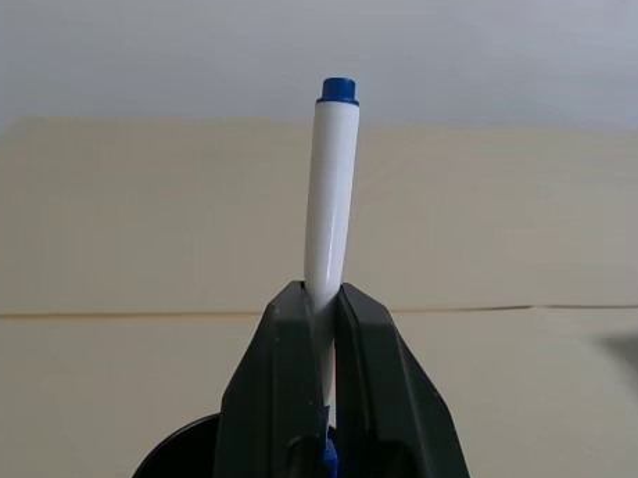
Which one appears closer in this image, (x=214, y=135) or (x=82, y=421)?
(x=82, y=421)

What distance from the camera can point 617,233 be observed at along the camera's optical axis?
0.57 meters

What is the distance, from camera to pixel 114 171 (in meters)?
0.62

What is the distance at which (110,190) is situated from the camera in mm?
579

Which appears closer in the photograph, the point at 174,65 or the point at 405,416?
the point at 405,416

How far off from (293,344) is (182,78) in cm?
75.5

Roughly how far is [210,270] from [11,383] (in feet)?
0.60

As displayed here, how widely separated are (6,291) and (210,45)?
0.50 meters

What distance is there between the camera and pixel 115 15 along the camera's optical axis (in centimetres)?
73.4

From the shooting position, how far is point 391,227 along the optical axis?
0.54 meters

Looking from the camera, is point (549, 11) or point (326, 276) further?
point (549, 11)

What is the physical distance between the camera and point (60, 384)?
332 mm

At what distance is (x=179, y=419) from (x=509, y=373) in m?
0.22

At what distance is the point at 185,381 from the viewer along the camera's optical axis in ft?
1.14

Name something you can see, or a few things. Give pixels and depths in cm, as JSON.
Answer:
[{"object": "white blue-capped marker", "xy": [329, 187], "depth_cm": 12.3}]

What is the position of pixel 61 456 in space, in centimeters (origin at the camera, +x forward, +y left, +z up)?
(28.2, 14.1, -12.0)

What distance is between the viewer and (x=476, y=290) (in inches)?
17.98

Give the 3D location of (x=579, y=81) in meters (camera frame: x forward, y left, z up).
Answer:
(0.946, -0.421, 0.256)
